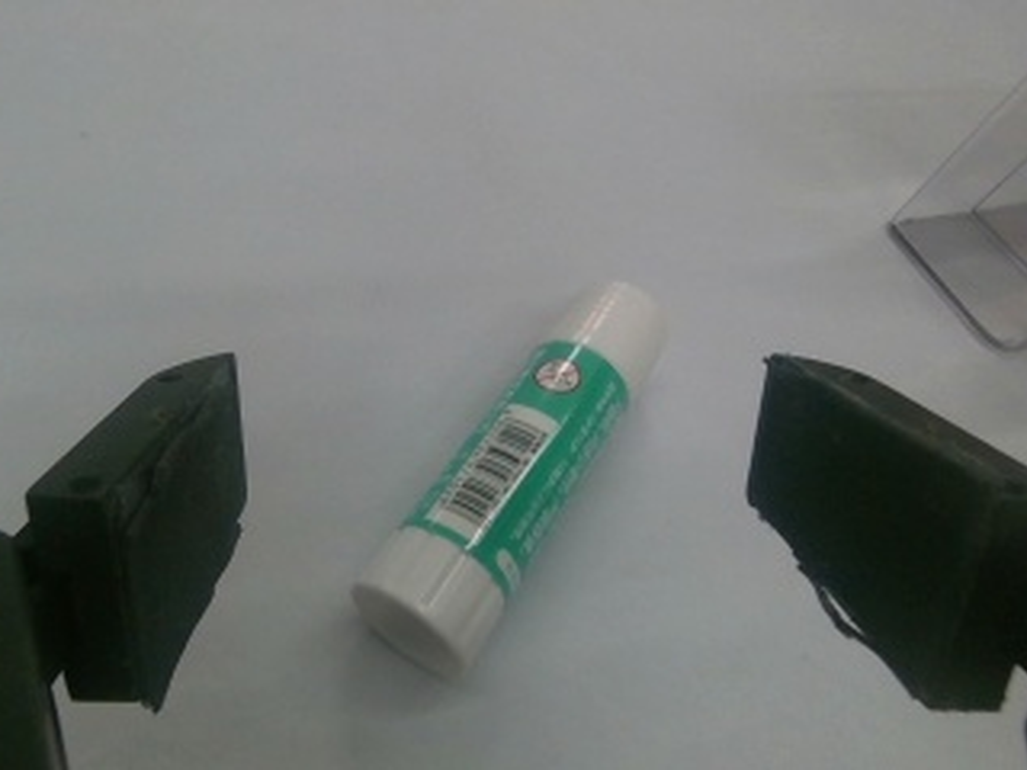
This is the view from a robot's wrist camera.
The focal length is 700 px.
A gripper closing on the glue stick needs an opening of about 0.022 metres.
